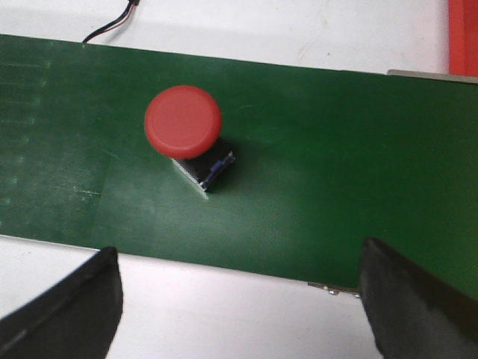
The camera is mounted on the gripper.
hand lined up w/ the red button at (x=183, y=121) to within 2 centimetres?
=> No.
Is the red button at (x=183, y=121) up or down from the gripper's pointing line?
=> Up.
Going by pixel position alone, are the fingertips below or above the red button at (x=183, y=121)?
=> Below.
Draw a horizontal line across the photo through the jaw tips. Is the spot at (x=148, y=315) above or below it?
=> Below.
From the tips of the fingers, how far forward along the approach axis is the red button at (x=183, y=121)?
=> 76 millimetres.
